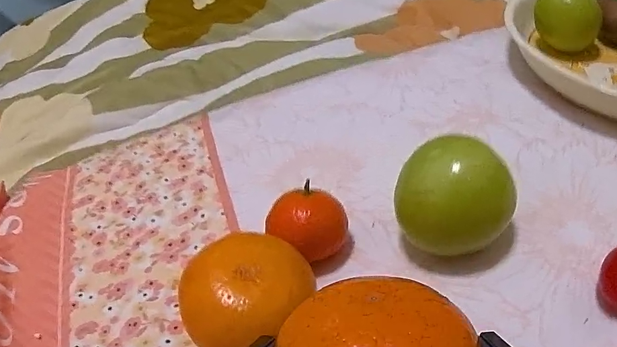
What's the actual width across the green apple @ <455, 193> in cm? 5.4 centimetres
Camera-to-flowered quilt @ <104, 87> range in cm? 70.4 centimetres
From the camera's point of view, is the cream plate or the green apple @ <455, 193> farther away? the cream plate
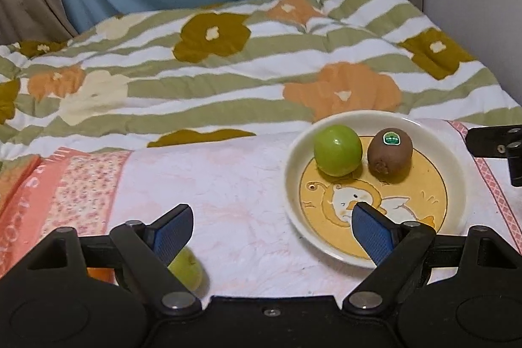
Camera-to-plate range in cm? 30.9 centimetres
